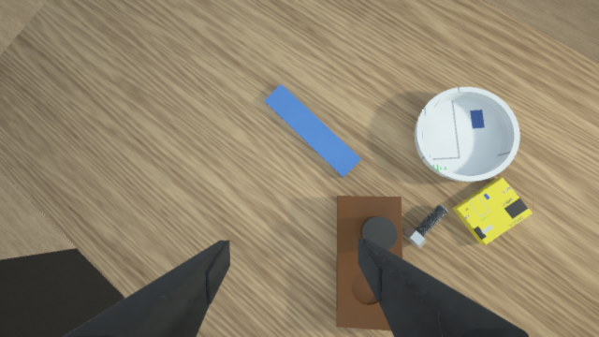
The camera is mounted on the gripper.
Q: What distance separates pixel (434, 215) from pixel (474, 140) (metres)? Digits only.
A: 0.090
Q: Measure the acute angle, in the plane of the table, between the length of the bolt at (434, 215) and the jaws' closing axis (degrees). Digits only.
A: 44
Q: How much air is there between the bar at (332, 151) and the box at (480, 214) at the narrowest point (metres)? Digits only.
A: 0.105
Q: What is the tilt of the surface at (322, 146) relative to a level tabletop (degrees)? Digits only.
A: 1
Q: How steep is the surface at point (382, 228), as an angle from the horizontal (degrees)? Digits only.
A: 0
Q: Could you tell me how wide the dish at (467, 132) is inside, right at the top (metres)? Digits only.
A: 0.085
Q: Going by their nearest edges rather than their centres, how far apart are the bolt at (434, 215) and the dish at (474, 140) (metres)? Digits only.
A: 0.027
